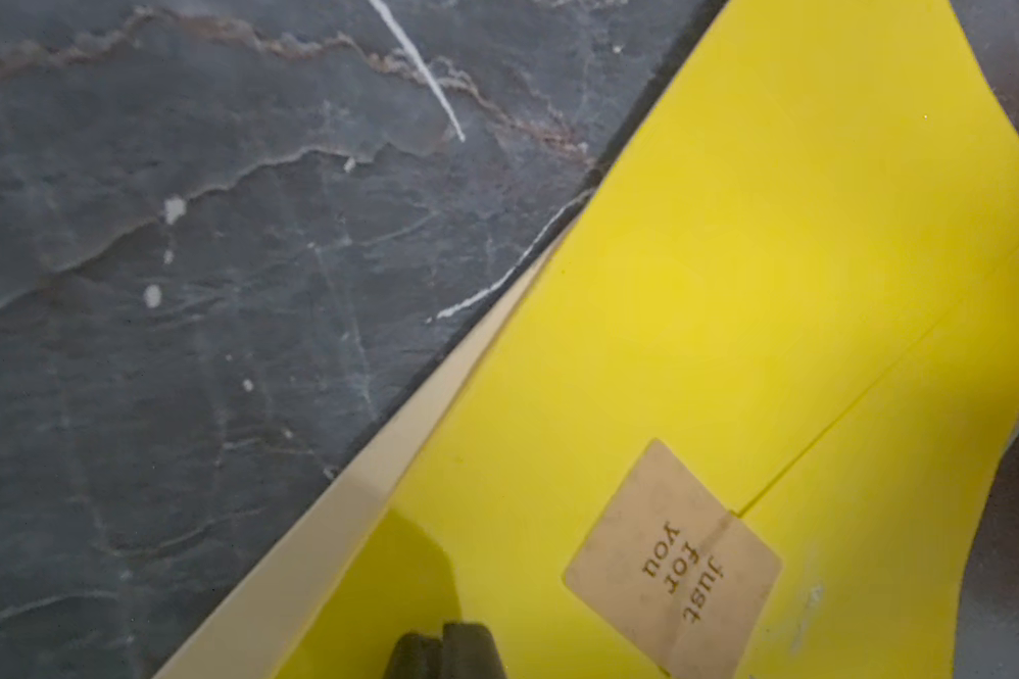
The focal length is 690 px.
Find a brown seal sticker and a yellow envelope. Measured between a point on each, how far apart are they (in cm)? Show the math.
Brown seal sticker: pixel (671, 572), depth ≈ 11.6 cm
Yellow envelope: pixel (801, 295), depth ≈ 12.6 cm
Gap in the image plane ≈ 5.2 cm
Depth gap = 12.6 − 11.6 = 1.0 cm
Straight-line distance = √(gap in the image plane² + depth gap²) = √(5.2² + 1.0²) = 5.3 cm
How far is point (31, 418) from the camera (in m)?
0.076
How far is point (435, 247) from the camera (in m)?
0.095
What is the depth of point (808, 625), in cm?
13.3
